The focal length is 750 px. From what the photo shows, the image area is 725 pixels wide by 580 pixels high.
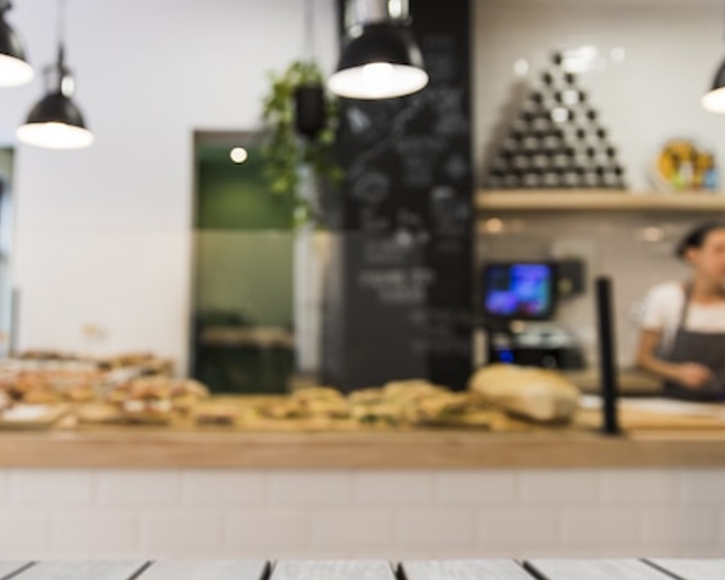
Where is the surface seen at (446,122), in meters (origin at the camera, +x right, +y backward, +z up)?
(0.47, -4.31, 0.95)

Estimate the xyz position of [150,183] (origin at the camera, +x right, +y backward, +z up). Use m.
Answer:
(-1.26, -4.48, 0.63)

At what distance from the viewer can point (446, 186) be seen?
428cm

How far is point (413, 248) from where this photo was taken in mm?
2535

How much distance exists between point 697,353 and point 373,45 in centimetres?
177

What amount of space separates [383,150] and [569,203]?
1104mm

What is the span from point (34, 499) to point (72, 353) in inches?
18.9

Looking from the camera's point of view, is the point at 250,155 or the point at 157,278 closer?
the point at 157,278

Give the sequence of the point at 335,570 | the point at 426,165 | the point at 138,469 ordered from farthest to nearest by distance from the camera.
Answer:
the point at 426,165 > the point at 138,469 > the point at 335,570

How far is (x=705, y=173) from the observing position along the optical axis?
15.0ft

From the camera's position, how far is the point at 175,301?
228 centimetres

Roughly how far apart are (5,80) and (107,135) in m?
2.30

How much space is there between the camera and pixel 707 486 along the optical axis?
6.98 feet

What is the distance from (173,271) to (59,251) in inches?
14.5

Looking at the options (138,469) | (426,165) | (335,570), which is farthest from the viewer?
(426,165)

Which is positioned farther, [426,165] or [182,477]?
[426,165]

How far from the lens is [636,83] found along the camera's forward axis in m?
4.76

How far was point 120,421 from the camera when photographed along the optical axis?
2.17m

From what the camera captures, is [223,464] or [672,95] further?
[672,95]

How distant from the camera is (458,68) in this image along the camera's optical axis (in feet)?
14.2

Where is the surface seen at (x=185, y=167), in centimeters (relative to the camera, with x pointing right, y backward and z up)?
(-105, -449, 73)

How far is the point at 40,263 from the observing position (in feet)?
7.55

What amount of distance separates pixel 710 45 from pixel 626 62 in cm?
53
